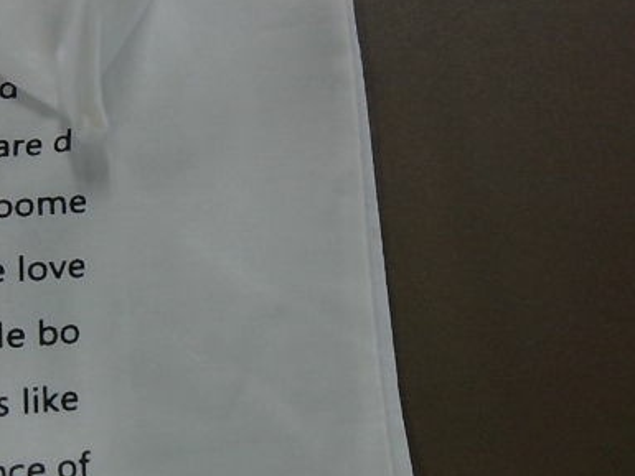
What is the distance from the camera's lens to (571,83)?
27.2 cm

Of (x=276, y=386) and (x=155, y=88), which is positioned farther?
(x=155, y=88)

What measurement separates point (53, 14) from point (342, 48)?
0.105 m

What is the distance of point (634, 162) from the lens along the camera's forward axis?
10.45 inches

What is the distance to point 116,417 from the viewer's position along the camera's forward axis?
247 millimetres

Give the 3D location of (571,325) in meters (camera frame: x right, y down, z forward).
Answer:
(0.083, 0.029, 0.253)

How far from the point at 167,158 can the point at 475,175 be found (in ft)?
0.351

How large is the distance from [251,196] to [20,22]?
0.106 m

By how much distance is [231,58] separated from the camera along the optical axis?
10.89 inches

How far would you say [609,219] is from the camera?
26.1cm

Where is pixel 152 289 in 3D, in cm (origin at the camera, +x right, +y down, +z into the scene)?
(-5.6, 1.7, 25.7)

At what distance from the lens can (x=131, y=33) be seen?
277 mm

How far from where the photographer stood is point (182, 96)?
0.896 feet

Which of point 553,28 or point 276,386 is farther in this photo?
point 553,28

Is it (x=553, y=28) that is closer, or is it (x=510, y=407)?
(x=510, y=407)

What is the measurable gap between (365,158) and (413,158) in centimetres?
1.7

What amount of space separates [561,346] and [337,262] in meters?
0.078

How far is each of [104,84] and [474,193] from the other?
135 millimetres

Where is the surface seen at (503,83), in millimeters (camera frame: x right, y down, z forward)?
(65, -54, 273)

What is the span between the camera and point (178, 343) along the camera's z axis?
0.831ft

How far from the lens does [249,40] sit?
278mm
